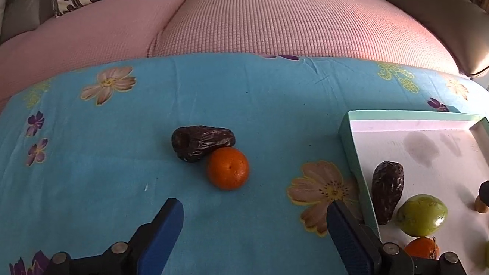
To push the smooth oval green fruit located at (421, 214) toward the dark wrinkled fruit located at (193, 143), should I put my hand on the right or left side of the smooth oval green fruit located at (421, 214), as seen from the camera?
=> right
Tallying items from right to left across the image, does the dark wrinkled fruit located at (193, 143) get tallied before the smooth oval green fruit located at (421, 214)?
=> no
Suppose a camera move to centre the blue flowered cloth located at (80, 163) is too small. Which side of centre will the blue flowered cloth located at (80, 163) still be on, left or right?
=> left
